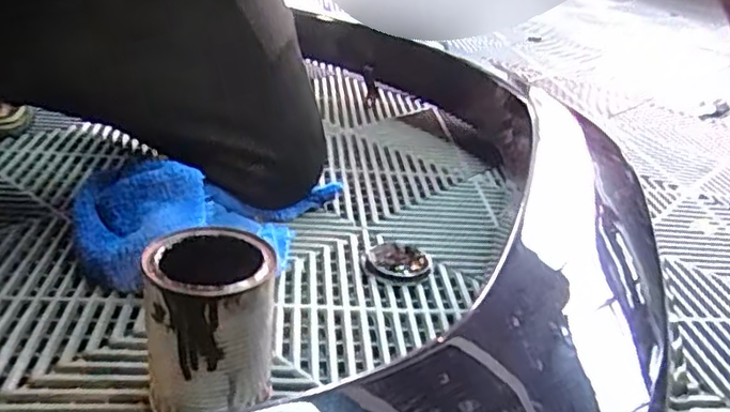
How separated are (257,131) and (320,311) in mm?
166

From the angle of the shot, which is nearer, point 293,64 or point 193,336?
point 193,336

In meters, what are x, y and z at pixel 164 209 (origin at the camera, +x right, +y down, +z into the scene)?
(-0.157, 0.003, 0.545)

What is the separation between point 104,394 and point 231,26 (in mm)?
298

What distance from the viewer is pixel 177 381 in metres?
0.396

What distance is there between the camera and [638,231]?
0.561 m

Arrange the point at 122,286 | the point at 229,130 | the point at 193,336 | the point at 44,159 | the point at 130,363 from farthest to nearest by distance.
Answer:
the point at 44,159, the point at 229,130, the point at 122,286, the point at 130,363, the point at 193,336

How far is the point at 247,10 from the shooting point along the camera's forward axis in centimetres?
57.2

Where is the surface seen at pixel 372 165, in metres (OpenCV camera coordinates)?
(0.010, -0.048, 0.826)

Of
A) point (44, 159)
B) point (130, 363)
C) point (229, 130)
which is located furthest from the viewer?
point (44, 159)

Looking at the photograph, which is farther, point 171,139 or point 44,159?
point 44,159

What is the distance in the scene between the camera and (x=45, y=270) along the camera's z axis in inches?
21.99

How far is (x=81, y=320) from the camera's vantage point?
502 mm

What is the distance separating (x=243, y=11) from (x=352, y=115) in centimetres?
41.3

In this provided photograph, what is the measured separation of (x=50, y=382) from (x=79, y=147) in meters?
0.404

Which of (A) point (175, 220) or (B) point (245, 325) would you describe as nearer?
(B) point (245, 325)

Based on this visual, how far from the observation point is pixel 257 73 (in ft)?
1.889

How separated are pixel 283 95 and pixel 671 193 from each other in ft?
1.787

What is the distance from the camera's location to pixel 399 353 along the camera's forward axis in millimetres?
500

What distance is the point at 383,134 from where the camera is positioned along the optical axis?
3.022 feet

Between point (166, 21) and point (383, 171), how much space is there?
339mm

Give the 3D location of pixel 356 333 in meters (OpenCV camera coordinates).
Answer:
(-0.006, 0.097, 0.514)

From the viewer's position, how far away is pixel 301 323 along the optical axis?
522mm
